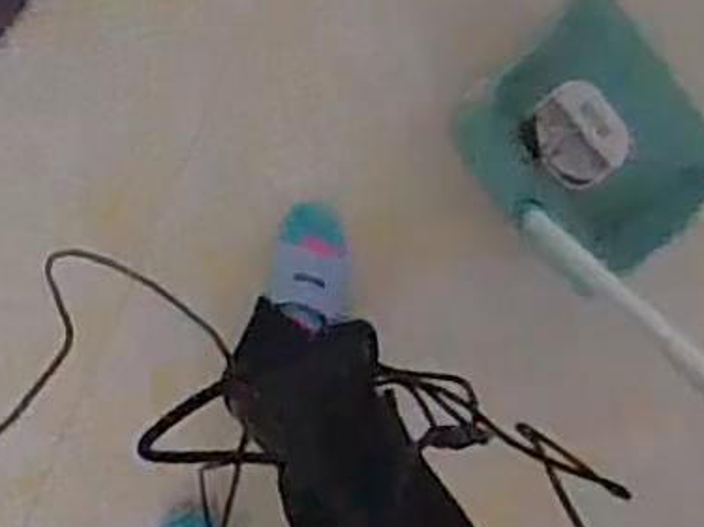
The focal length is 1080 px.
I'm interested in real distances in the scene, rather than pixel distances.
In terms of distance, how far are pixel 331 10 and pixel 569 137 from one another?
0.32m

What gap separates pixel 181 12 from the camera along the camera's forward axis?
1281mm

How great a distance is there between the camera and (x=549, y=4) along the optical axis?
116.5 centimetres

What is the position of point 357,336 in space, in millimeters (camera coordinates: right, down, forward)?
(5, 70, 1077)

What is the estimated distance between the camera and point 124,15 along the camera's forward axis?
1.27 m

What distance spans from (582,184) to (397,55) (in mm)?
261

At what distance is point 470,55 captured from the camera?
4.033 feet

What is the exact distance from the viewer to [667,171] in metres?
1.20

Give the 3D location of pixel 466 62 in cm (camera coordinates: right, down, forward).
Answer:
(13.1, -23.4, 123.3)

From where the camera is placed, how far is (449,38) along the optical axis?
123.2 centimetres

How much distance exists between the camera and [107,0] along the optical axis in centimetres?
126.0

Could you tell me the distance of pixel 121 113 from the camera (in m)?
1.29

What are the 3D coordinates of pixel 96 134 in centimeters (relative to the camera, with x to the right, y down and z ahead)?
(-31.1, -15.9, 128.5)

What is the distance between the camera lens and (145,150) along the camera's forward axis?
1309mm
